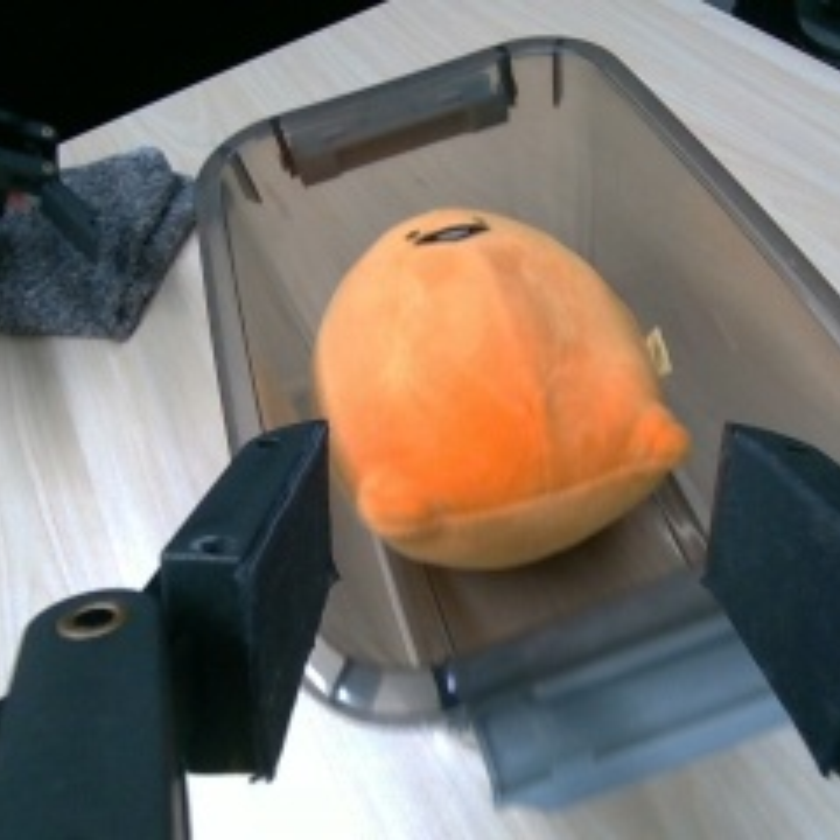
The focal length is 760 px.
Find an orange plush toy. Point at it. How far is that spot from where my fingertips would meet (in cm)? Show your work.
Where the fingertips would meet: at (507, 464), depth ≈ 11.2 cm
Orange plush toy: at (491, 411), depth ≈ 23.2 cm
Forward = object depth - fingertip depth = 23.2 - 11.2 = 12.0 cm
Right of the fingertips ≈ 0.5 cm
Down from the fingertips ≈ -0.9 cm
Total distance = sqrt(forward^2 + right^2 + down^2) = sqrt(12.0^2 + 0.5^2 + (-0.9)^2) = 12.0 cm
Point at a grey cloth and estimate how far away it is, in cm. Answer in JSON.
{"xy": [40, 253], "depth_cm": 43.0}
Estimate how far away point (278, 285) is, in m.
0.317
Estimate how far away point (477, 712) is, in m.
0.176
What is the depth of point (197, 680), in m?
0.073
